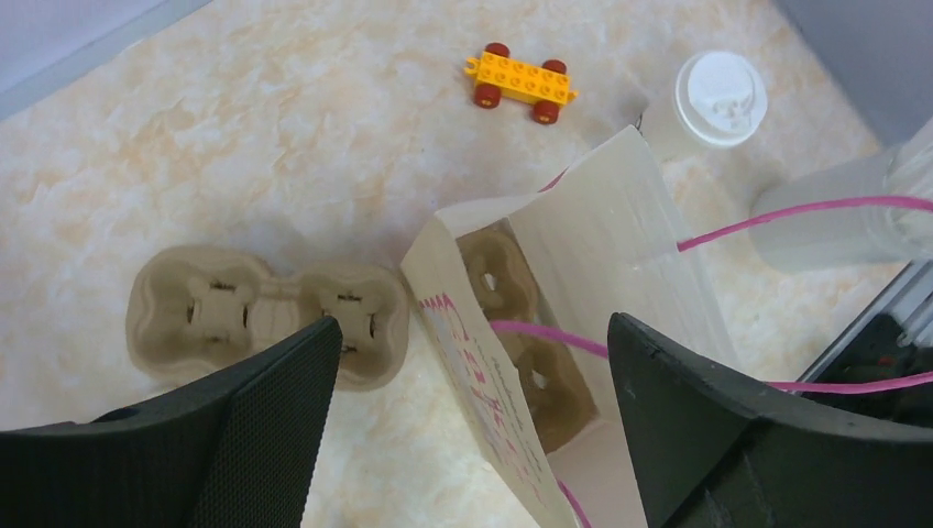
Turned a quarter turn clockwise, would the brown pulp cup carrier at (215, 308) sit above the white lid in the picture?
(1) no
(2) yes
(2) yes
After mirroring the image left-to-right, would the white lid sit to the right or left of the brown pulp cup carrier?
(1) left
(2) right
(1) left
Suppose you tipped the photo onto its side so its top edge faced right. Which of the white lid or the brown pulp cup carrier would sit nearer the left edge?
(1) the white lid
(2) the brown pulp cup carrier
(2) the brown pulp cup carrier
